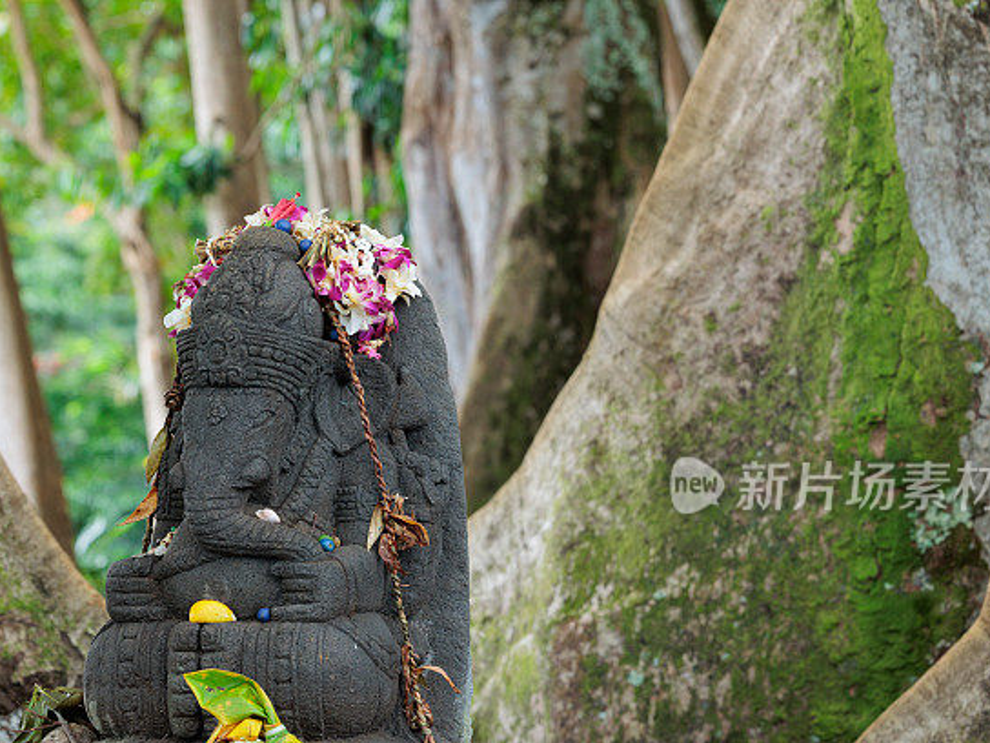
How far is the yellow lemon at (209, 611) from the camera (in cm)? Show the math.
Edges: (188, 615), (235, 614)
Actual size ≈ 12.4 cm
Apparent size = √((235 − 188)² + (615 − 614)²) = 47 px
Focal length ≈ 1570 px
Distance from the camera = focal length × actual size / apparent size = 1570 × 12.4 / 47 = 414.2 cm
